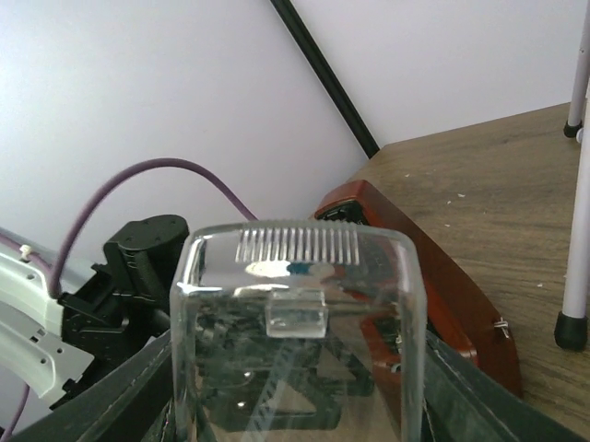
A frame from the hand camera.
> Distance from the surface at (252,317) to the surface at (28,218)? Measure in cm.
76.8
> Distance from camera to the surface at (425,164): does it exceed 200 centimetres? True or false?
false
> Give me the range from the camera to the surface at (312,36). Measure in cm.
88.4
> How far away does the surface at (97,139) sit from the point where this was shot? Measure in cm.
71.0
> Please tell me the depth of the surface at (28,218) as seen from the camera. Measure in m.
0.664
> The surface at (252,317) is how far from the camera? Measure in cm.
7.0
